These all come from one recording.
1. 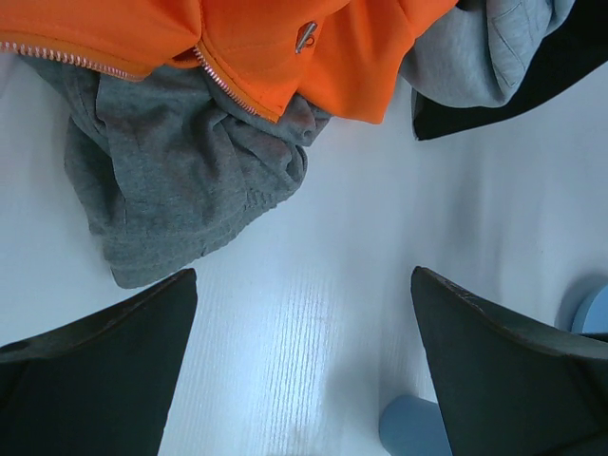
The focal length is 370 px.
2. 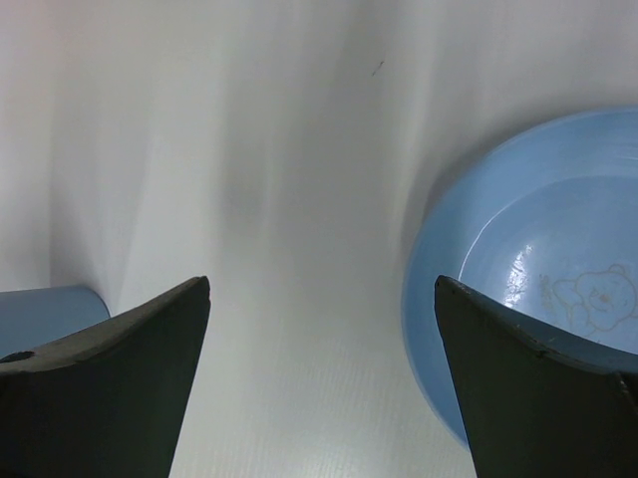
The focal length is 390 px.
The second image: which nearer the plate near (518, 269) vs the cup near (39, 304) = plate
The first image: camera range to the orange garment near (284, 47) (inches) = 9.3
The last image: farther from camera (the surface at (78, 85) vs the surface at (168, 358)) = surface at (78, 85)
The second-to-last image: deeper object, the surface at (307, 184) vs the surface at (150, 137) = surface at (307, 184)
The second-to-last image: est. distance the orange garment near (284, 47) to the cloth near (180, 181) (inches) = 4.3
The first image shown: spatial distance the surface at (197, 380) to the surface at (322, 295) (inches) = 5.1
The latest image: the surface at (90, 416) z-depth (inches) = 2.9
